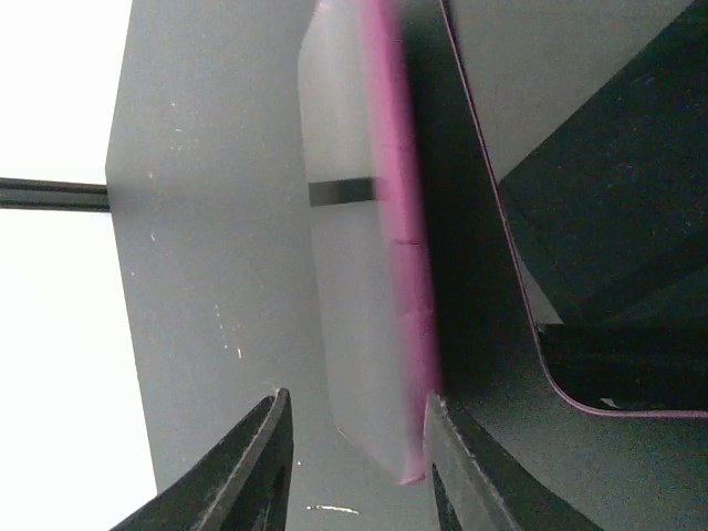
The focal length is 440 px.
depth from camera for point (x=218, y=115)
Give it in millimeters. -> 257
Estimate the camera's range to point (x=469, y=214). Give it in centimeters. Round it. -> 11
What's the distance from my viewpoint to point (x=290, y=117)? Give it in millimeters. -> 191
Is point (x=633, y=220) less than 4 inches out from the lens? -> Yes.
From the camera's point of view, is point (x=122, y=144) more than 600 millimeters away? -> No.
